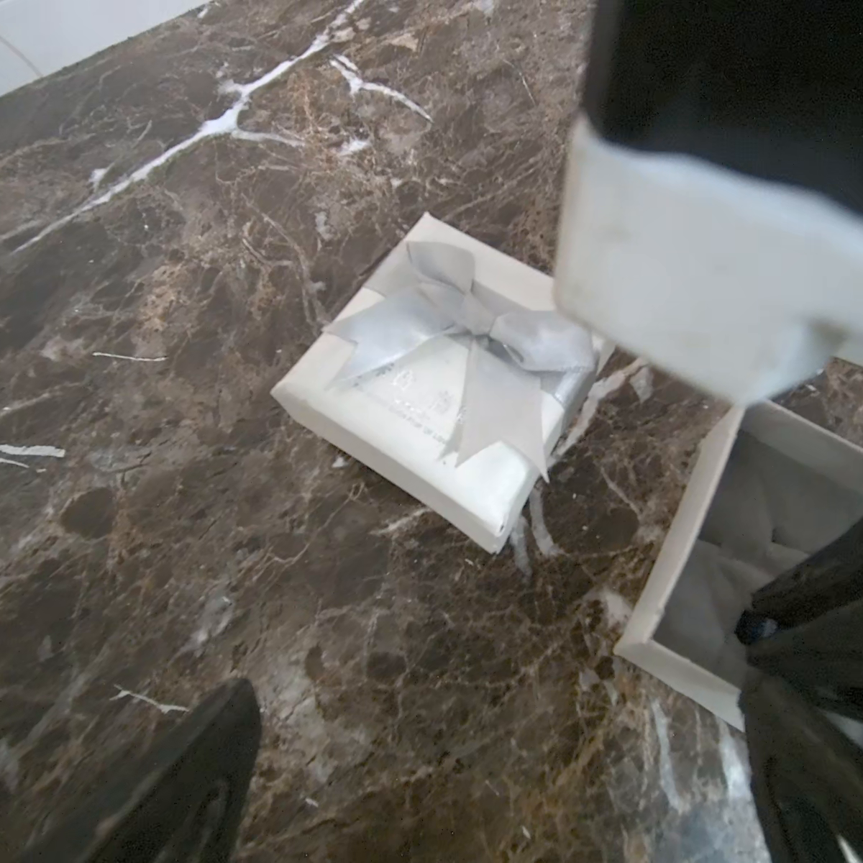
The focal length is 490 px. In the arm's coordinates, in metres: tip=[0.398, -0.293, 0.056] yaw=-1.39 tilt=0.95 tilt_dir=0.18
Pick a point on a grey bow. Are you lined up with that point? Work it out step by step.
Grey bow: at (531, 357)
Spot straight below the gripper: (499, 700)
Error right in the picture ≈ 0.009 m
Error up in the picture ≈ 0.076 m
Picture right, in the arm's axes = (cos(yaw), sin(yaw)) = (cos(-1.39), sin(-1.39)) = (0.180, -0.984)
Picture up, in the arm's axes = (-sin(yaw), cos(yaw)) = (0.984, 0.180)
Move = error right · picture right + error up · picture up = 0.009 · (0.180, -0.984) + 0.076 · (0.984, 0.180) = (0.076, 0.005) m
New position = tip + move = (0.398, -0.293) + (0.076, 0.005) = (0.474, -0.288) m
Length of the move = √(0.076² + 0.005²) = 0.076 m
Lined up (within 0.02 m)? 0.076 ≥ 0.02, so no
